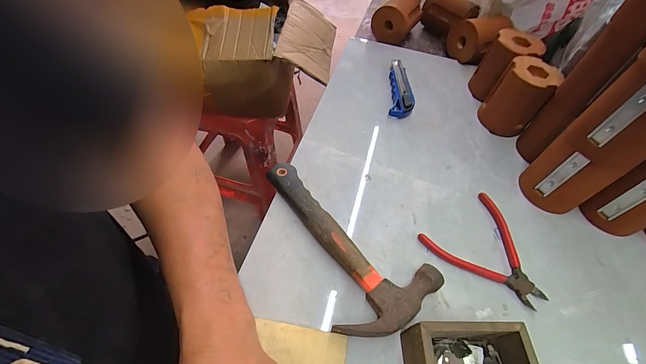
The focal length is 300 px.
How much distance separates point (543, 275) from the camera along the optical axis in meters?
0.37

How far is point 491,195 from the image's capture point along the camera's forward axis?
1.441 ft

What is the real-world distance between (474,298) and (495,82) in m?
0.35

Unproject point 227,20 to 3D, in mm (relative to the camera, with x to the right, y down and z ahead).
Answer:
(-232, -393, 742)

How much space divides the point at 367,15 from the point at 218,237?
660mm

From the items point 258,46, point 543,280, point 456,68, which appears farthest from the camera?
point 258,46

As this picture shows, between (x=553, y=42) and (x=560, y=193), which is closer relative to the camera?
(x=560, y=193)

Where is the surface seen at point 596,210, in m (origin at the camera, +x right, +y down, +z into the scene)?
(0.369, 0.039, 0.411)

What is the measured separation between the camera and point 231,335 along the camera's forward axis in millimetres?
222

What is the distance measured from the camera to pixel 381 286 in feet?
1.08

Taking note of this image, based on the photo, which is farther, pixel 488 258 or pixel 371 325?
pixel 488 258

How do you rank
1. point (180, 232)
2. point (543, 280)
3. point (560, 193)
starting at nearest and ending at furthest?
point (180, 232), point (543, 280), point (560, 193)

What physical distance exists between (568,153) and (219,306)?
1.387 feet

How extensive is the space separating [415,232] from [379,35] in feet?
1.46

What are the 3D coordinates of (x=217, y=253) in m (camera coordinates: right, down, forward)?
(-0.091, 0.061, 0.261)

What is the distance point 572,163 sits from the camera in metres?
0.37

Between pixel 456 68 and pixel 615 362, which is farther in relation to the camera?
pixel 456 68

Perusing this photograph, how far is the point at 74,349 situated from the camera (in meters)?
0.19

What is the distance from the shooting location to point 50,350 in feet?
0.56

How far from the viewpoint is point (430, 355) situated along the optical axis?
26.0 centimetres

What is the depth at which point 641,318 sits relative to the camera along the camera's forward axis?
0.35 metres

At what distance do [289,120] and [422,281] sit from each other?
99.0cm

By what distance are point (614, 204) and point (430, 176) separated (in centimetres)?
22.6
